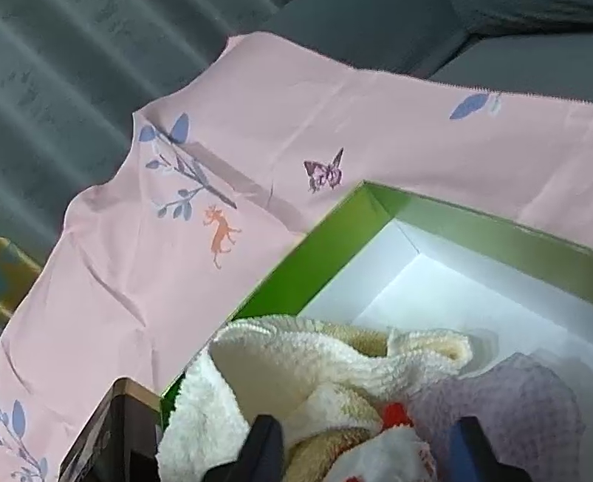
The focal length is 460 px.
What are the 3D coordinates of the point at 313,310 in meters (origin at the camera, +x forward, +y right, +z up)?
(0.298, 0.011, -0.046)

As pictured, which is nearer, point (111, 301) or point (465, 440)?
point (465, 440)

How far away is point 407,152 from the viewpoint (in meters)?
0.430

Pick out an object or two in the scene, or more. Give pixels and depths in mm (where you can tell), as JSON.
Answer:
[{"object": "cream towel", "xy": [278, 376], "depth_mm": 188}, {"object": "pale lilac cloth", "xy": [521, 421]}]

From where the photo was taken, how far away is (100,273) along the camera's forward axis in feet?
2.114

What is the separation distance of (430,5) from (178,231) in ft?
1.665

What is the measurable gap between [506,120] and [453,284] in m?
0.189

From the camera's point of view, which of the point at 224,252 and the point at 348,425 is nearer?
the point at 348,425

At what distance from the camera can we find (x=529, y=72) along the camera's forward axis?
0.434 meters

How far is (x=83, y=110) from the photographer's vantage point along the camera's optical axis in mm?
976

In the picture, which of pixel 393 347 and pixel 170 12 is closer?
pixel 393 347

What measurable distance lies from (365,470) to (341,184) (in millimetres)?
362

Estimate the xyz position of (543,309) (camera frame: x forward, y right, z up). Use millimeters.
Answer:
(194, 119, -30)

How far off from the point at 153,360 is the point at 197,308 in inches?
3.66

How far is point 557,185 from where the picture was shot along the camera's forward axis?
0.272m

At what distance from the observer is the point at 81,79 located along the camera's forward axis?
96.2 centimetres

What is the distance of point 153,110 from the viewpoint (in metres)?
0.682

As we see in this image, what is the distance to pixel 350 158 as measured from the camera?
0.483 m
